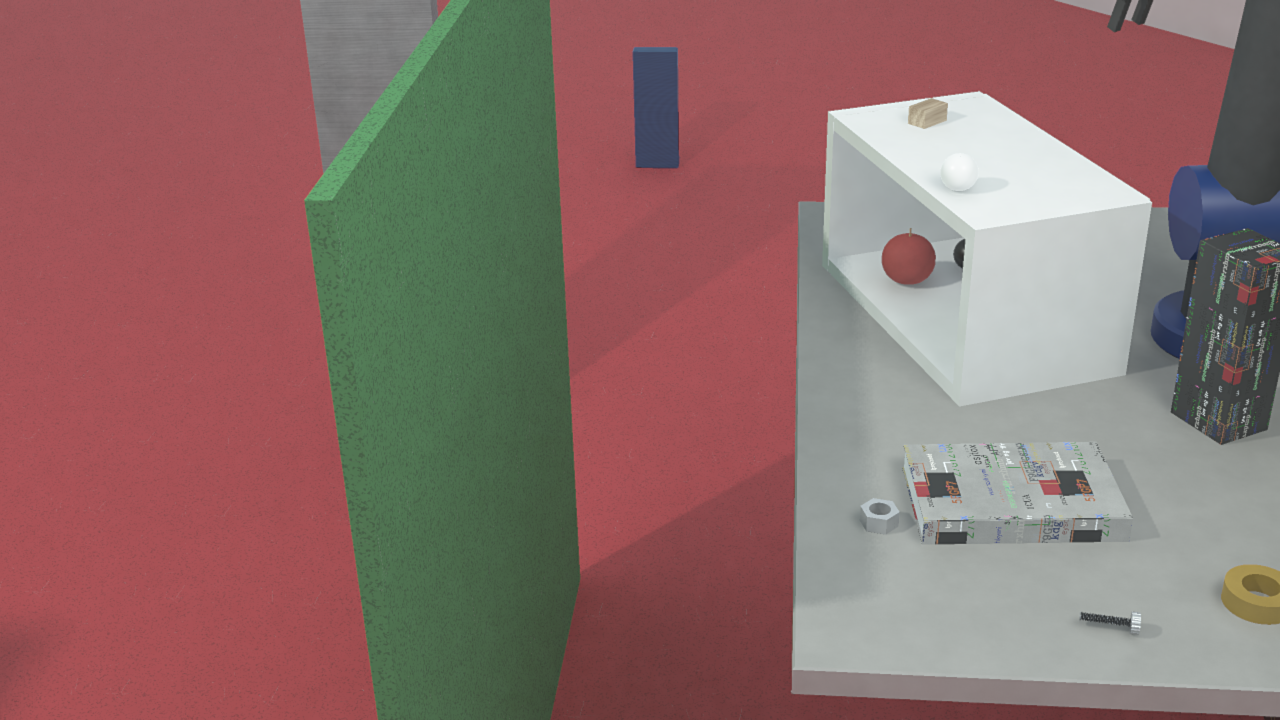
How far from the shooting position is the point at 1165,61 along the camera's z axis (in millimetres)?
4723

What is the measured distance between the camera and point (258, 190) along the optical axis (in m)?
3.978

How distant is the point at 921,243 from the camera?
1.810m

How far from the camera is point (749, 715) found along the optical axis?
2.196 meters

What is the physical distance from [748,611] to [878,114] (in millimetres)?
915

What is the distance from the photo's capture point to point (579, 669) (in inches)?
90.26

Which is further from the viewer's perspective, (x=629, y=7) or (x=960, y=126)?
(x=629, y=7)

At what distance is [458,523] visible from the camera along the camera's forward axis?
60.44 inches

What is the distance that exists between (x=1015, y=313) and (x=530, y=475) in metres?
0.686

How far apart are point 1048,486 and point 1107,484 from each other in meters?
0.056

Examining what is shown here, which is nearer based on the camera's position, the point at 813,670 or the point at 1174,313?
the point at 813,670

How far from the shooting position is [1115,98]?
4.440 metres

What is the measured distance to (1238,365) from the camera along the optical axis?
149.8 centimetres

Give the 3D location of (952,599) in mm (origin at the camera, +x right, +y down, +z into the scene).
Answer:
(275, 211, 1335)

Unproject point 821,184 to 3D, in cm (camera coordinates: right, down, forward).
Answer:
(47.0, -45.5, 392.4)

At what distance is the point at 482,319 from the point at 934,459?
50.1 cm

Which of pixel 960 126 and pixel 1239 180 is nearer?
pixel 1239 180
